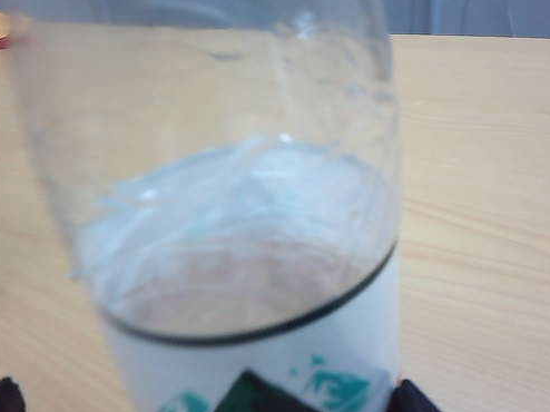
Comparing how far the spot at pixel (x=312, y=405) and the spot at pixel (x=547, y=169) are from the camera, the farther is the spot at pixel (x=547, y=169).
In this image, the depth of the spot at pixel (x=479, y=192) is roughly 32.3 centimeters.
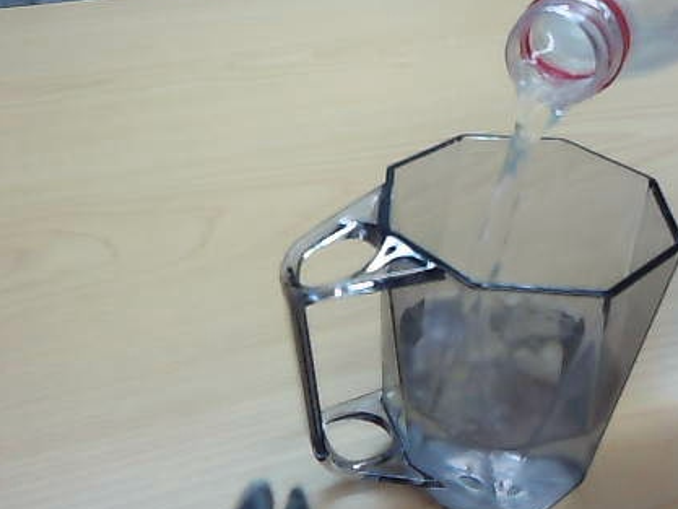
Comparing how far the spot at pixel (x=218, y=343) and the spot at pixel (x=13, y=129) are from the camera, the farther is the spot at pixel (x=13, y=129).
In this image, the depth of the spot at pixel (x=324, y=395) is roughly 28.3 centimeters.
